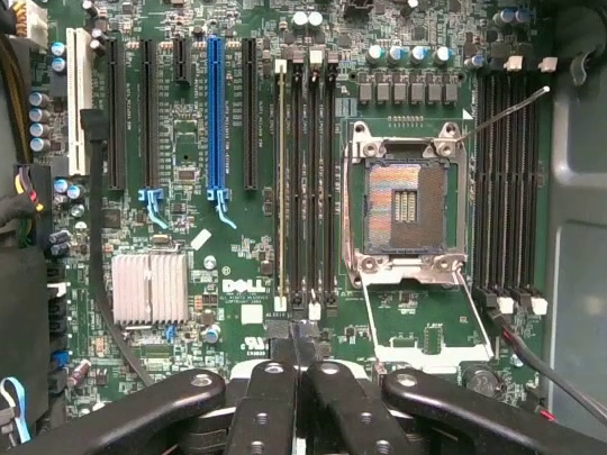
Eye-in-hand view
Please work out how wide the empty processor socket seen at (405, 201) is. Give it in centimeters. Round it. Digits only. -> 5
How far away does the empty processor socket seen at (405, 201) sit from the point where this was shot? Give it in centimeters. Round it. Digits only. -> 27
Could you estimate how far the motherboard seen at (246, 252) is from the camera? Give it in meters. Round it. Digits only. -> 0.28
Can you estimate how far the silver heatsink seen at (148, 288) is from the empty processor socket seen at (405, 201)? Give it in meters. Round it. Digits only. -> 0.17
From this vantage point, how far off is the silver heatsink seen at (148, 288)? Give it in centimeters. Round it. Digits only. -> 27
